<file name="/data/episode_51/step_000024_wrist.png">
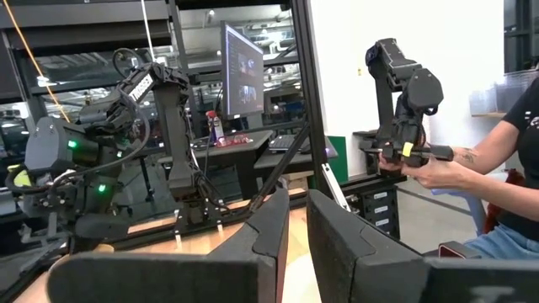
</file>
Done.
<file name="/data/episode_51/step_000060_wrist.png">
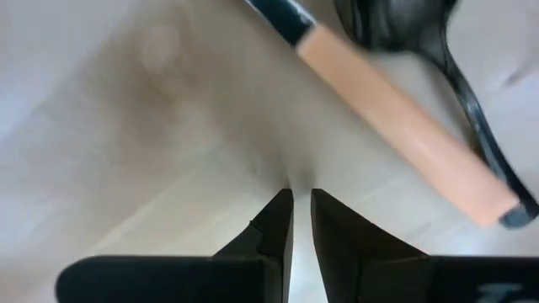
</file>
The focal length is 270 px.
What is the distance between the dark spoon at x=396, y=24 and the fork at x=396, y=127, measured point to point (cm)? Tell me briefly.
About 3.1 cm, straight-line.
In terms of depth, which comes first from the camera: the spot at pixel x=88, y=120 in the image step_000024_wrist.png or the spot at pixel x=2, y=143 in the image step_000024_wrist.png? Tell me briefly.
the spot at pixel x=88, y=120 in the image step_000024_wrist.png
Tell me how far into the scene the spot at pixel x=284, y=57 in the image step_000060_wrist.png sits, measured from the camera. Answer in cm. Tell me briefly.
About 8.1 cm from the camera.
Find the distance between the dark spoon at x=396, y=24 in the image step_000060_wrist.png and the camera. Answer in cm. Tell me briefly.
Around 8.1 cm.
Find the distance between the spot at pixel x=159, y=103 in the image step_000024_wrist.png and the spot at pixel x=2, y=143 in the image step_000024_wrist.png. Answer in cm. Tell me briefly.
Around 313.7 cm, point to point.
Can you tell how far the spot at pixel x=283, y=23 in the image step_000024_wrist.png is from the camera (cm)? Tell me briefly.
The camera is 363.3 cm from the spot at pixel x=283, y=23 in the image step_000024_wrist.png.
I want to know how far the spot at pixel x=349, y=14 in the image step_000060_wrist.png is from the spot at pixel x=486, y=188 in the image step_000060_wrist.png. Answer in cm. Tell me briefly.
They're about 8.3 cm apart.
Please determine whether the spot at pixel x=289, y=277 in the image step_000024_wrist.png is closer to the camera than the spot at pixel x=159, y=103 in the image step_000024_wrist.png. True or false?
True.
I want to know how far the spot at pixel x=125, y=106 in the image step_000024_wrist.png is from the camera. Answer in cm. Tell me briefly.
49.3 cm, roughly.
